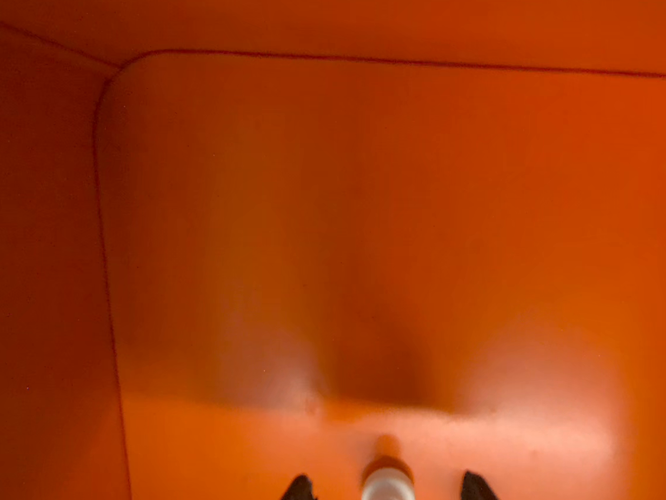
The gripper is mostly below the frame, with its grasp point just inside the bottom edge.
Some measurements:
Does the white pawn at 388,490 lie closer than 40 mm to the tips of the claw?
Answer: Yep.
